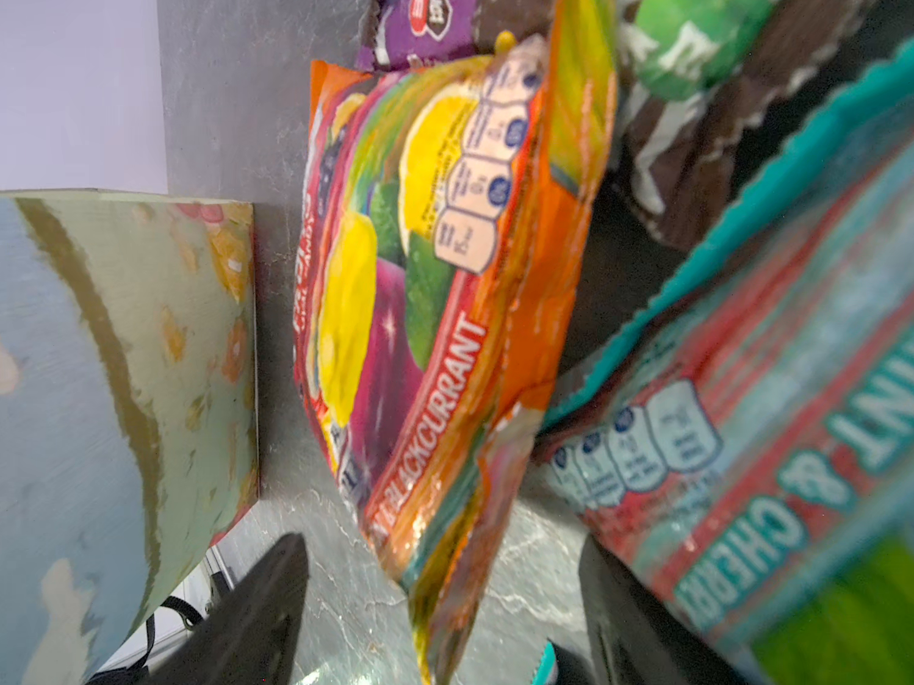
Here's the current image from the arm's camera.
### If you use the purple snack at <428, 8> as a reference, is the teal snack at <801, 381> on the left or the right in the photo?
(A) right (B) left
(A)

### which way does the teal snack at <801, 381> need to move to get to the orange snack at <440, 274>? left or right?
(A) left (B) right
(A)

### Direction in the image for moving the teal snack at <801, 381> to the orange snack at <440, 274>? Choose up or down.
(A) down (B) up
(B)

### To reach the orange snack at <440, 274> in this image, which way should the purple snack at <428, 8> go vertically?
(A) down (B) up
(A)

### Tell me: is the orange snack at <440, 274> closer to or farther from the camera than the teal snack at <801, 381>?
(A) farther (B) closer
(A)

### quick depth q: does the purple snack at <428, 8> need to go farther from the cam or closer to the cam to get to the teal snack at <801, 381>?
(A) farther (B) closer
(B)

